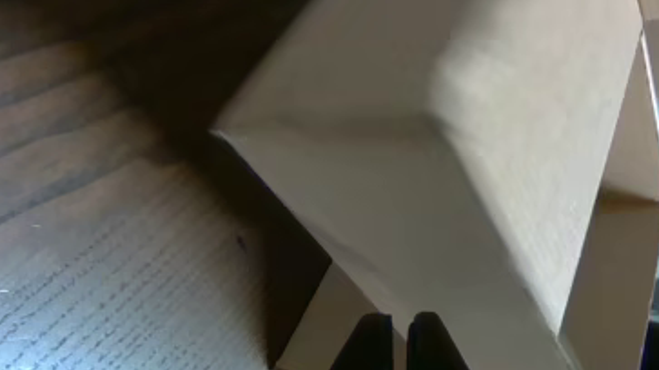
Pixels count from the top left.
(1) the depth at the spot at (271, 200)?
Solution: That's 22.3 centimetres.
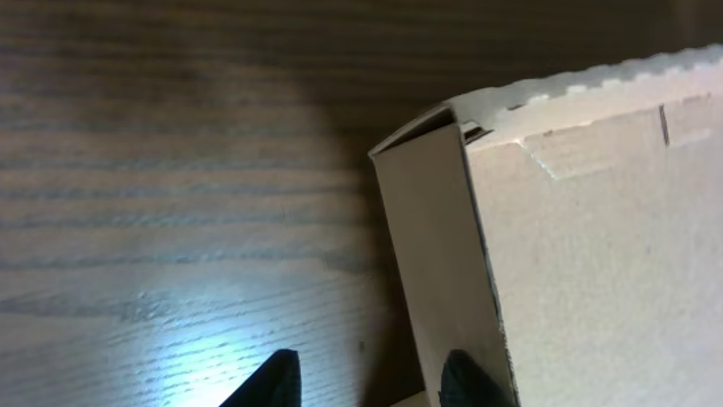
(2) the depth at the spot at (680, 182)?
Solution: That's 15.1 centimetres.
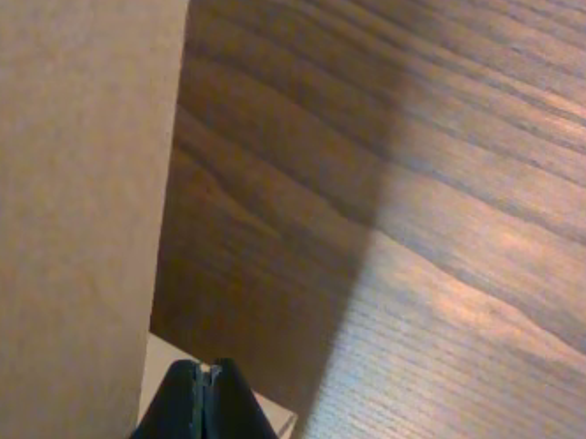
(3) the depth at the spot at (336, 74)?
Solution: That's 20.4 centimetres.
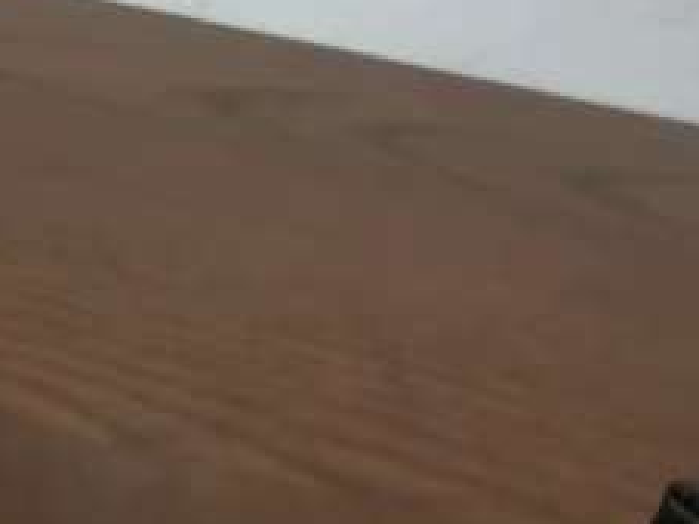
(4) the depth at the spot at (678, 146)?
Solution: That's 61.9 centimetres.
